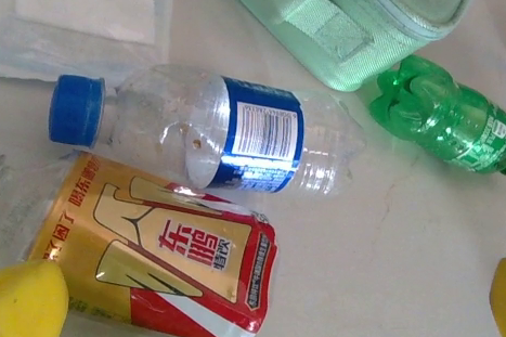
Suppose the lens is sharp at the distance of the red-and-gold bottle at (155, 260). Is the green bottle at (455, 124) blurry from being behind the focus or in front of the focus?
behind the focus

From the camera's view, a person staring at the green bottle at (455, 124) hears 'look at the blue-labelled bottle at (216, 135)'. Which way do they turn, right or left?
left

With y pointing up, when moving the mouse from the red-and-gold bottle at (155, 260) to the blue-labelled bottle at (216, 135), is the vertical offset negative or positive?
positive

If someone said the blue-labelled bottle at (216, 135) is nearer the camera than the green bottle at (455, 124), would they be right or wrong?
right

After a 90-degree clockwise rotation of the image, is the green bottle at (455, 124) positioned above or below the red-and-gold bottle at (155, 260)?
below

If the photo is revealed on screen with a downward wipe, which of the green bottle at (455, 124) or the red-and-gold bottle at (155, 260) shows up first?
the green bottle

